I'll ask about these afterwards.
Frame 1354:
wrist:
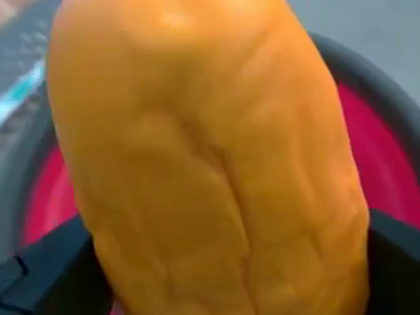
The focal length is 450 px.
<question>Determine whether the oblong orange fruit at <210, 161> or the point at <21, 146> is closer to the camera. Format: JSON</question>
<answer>{"result": "oblong orange fruit at <210, 161>"}</answer>
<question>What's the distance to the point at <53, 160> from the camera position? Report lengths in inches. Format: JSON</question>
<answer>{"result_in": 8.5}</answer>
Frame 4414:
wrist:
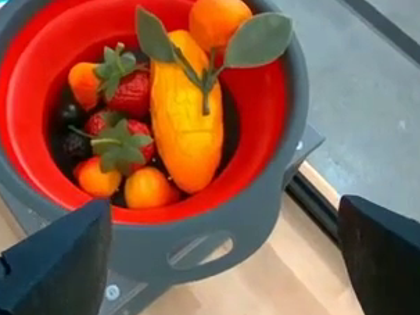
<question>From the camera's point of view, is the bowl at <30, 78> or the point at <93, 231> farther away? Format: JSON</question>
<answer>{"result": "bowl at <30, 78>"}</answer>
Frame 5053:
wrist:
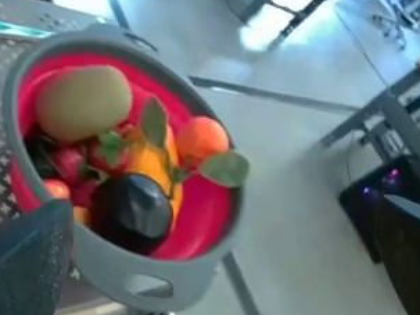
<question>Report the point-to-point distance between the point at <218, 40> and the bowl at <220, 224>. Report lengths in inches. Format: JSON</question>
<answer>{"result_in": 111.0}</answer>
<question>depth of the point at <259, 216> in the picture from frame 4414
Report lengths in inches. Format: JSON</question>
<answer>{"result_in": 9.4}</answer>
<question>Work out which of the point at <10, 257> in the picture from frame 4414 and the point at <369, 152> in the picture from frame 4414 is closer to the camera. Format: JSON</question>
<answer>{"result": "point at <10, 257> in the picture from frame 4414"}</answer>
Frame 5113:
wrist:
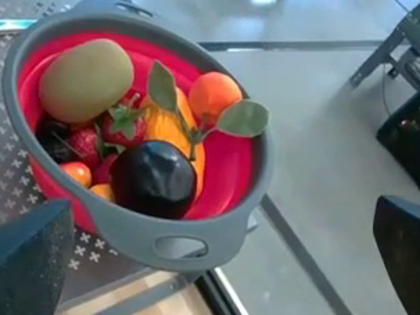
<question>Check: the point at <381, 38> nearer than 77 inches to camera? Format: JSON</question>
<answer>{"result": false}</answer>
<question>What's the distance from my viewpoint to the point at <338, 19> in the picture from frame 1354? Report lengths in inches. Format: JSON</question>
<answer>{"result_in": 58.3}</answer>
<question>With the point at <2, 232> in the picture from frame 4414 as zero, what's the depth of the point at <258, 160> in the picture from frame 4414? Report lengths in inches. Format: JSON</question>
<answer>{"result_in": -6.0}</answer>
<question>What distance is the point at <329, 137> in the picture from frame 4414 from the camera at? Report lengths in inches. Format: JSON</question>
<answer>{"result_in": 58.4}</answer>
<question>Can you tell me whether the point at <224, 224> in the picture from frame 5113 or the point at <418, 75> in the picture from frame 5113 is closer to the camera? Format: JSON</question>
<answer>{"result": "point at <224, 224> in the picture from frame 5113"}</answer>
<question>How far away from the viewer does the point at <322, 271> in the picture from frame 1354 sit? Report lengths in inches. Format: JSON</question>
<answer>{"result_in": 3.0}</answer>
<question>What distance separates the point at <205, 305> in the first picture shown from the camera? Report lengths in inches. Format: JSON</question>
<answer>{"result_in": 3.0}</answer>
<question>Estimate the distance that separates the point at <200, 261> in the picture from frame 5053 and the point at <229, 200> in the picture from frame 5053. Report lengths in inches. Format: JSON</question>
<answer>{"result_in": 3.1}</answer>
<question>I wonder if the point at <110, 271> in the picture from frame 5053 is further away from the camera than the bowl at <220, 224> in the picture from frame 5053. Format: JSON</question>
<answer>{"result": false}</answer>
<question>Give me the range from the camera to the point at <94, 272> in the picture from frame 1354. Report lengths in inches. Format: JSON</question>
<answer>{"result_in": 3.3}</answer>
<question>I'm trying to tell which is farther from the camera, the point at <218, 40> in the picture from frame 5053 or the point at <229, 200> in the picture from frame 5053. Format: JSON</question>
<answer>{"result": "point at <218, 40> in the picture from frame 5053"}</answer>
